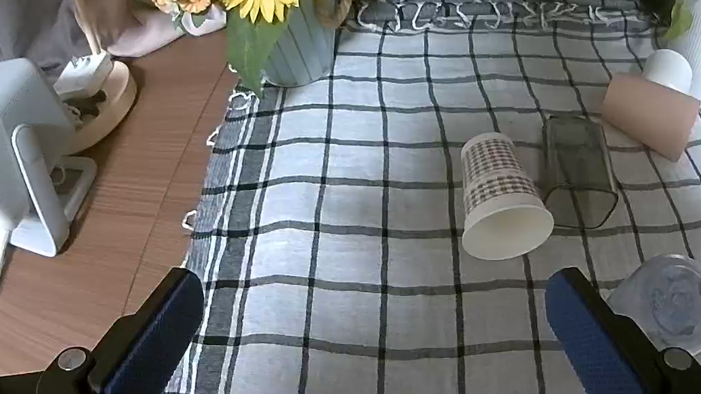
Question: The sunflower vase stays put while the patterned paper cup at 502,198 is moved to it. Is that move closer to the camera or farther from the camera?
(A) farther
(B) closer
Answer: A

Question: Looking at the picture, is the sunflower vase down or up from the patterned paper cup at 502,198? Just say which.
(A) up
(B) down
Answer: A

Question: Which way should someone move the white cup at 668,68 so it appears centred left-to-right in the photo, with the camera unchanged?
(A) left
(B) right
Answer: A

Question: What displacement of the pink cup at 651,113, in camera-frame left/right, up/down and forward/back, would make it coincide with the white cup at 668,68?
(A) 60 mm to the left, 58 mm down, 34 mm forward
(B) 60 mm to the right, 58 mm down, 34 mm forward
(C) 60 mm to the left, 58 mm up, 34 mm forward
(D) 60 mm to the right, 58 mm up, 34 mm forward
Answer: D

